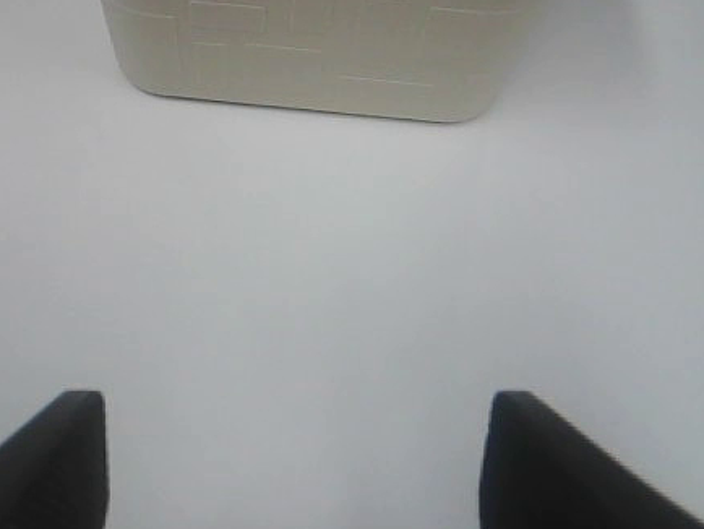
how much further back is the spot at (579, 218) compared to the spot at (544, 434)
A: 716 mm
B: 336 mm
B
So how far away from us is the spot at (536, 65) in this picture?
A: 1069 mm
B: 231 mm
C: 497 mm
C
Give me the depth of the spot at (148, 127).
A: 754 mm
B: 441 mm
B
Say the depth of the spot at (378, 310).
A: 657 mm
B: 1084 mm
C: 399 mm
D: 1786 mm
C
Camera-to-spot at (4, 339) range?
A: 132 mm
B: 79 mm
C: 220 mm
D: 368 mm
D
